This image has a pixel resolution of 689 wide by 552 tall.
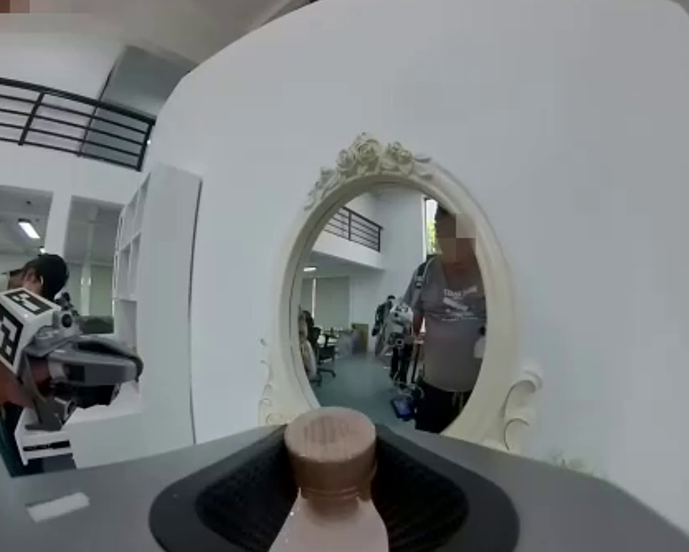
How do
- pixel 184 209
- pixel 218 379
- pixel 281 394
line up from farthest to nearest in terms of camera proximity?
pixel 184 209 > pixel 218 379 > pixel 281 394

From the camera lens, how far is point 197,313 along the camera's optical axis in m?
1.009

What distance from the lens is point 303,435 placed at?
8.8 centimetres

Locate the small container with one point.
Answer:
(326,532)

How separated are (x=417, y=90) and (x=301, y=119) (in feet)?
1.179

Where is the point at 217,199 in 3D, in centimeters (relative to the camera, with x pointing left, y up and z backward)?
(53.6, 33.4, -97.4)

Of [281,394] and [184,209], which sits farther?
[184,209]

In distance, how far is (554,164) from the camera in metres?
0.323

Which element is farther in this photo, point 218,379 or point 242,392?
point 218,379

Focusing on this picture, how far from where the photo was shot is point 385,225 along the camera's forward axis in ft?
1.707

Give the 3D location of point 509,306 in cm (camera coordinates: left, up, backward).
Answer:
(-24.7, -4.2, -33.3)

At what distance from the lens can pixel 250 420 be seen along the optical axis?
2.311ft

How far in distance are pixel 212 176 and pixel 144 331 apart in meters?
0.767

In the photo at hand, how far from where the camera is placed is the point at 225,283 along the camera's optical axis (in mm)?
851

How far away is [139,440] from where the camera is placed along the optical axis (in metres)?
0.791

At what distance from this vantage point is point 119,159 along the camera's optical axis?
238.4cm

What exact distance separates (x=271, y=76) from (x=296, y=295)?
0.888 m

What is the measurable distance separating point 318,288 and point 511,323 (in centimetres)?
43.0
